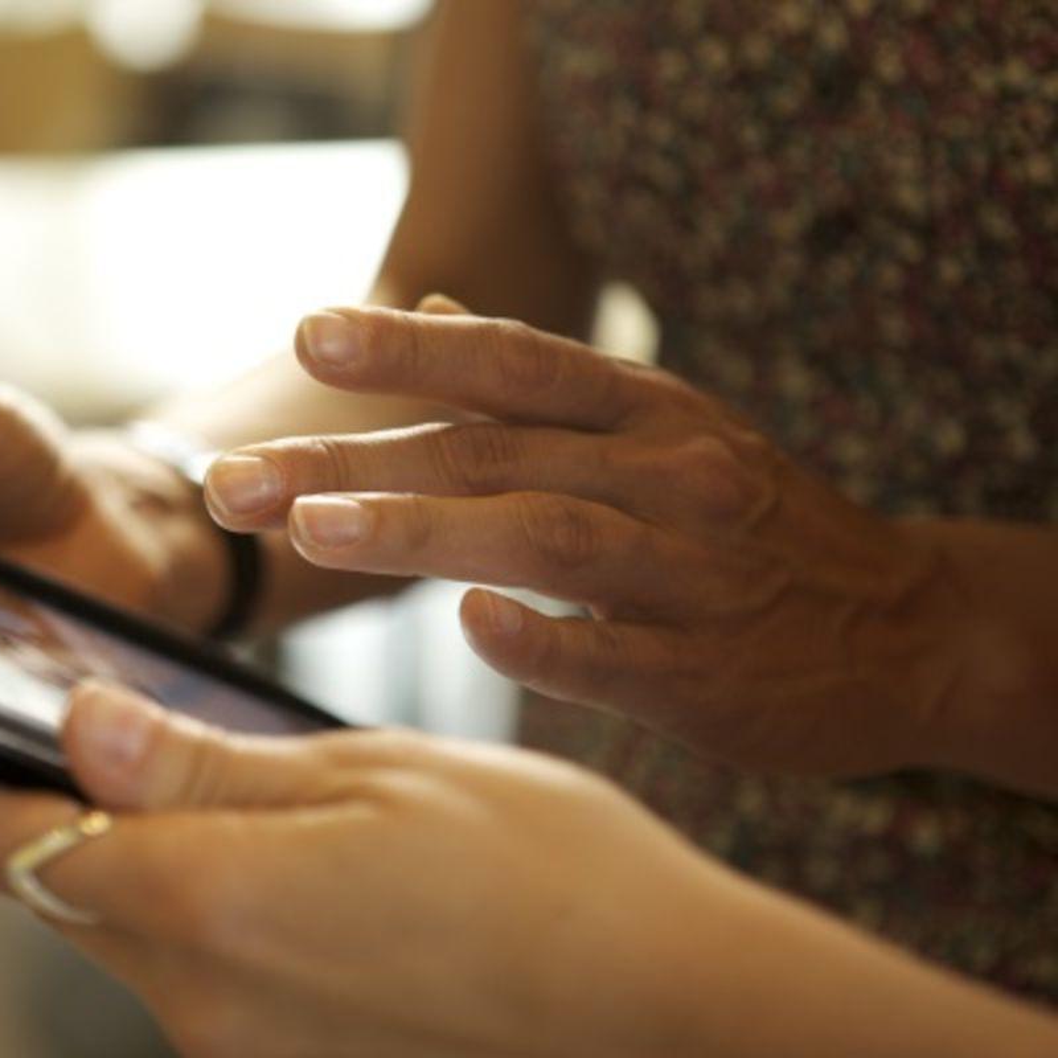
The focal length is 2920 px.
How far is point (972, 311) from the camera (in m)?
0.641
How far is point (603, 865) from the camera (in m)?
0.465
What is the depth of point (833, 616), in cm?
57.8
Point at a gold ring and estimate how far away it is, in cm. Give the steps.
Position in the image: (42, 857)
Edges: (32, 909), (83, 812)
Span in pixels = √((83 − 32)² + (909 − 812)²) = 110 px
Physical span ≈ 1.8 cm
Depth = focal length × physical span / span in pixels = 2920 × 1.8 / 110 = 47.8 cm
